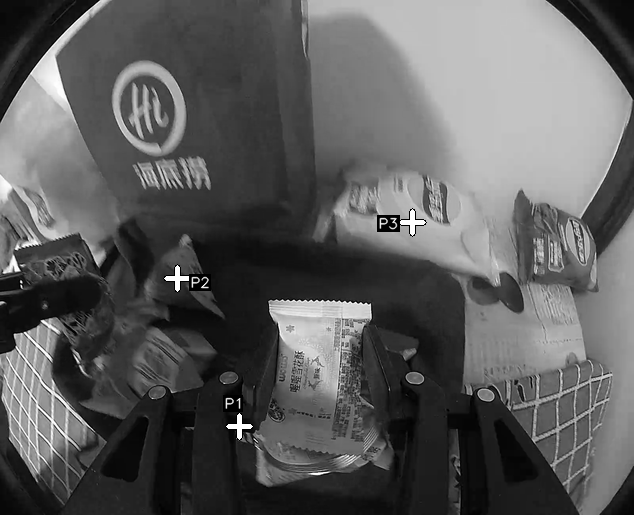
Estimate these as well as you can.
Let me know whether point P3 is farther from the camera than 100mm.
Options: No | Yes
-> Yes
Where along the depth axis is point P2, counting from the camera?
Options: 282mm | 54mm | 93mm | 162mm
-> 162mm
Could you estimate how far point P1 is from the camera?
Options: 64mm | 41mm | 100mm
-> 64mm
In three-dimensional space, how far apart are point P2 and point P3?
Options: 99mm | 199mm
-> 199mm
